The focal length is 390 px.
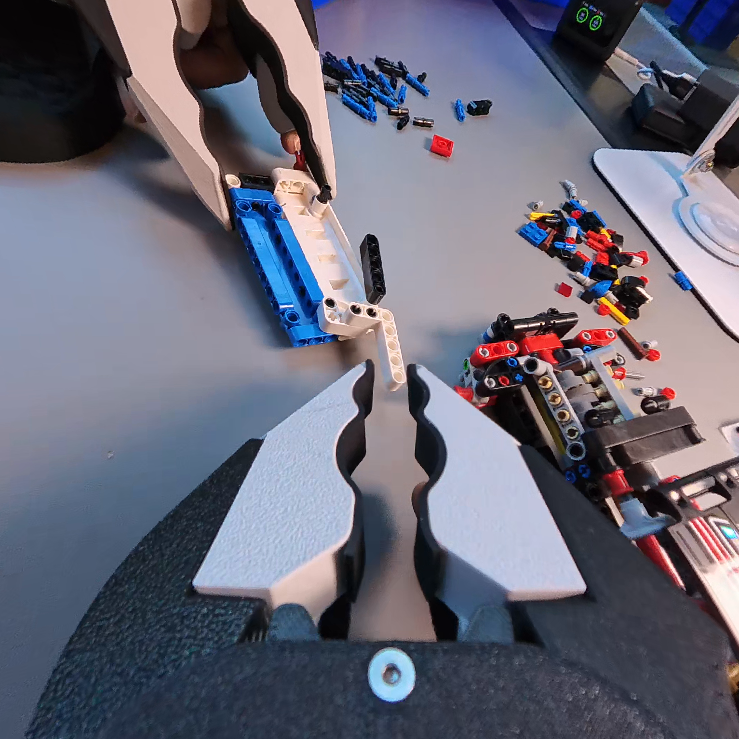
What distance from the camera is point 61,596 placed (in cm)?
12.3

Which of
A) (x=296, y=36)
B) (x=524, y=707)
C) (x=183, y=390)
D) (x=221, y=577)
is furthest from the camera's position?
(x=296, y=36)

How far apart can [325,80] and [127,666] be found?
1.228 ft

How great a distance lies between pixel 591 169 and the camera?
350mm

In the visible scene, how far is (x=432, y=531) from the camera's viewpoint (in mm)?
69

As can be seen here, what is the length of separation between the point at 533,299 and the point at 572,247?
0.07m

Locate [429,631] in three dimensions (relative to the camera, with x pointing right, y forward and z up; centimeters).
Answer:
(2.3, 13.5, -9.8)

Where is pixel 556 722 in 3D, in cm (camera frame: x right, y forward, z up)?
(2.2, 4.0, -4.1)

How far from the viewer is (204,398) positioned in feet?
0.55

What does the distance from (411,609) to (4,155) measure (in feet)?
0.92

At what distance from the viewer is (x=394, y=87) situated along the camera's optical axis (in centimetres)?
33.6

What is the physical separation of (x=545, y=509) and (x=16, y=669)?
15.4cm

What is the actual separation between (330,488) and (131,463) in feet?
0.34

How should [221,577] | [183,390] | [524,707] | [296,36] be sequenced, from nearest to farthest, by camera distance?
1. [524,707]
2. [221,577]
3. [183,390]
4. [296,36]

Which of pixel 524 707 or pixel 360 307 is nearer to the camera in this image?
pixel 524 707

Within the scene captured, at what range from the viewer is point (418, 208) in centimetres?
26.6

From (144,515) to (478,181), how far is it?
0.30m

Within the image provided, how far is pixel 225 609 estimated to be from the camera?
0.194 ft

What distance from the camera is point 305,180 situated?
219 mm

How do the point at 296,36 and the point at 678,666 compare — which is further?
the point at 296,36

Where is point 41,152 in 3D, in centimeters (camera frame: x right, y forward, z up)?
(-15.9, 21.3, 10.5)

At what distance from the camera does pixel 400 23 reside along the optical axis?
408mm
